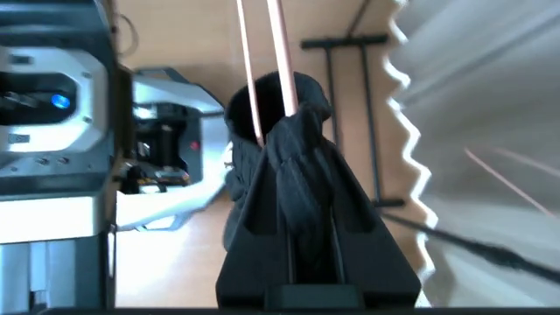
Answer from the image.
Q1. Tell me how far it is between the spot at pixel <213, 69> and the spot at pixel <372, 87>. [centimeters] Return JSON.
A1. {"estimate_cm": 70}

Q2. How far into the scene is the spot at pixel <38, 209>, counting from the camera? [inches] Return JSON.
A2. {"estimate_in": 14}

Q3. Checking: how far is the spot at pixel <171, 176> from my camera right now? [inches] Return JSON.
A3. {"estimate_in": 43}

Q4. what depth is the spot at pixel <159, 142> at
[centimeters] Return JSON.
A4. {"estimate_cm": 105}

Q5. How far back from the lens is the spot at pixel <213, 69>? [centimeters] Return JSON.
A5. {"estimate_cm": 121}

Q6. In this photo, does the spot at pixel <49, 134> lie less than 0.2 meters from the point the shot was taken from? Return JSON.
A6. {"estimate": false}

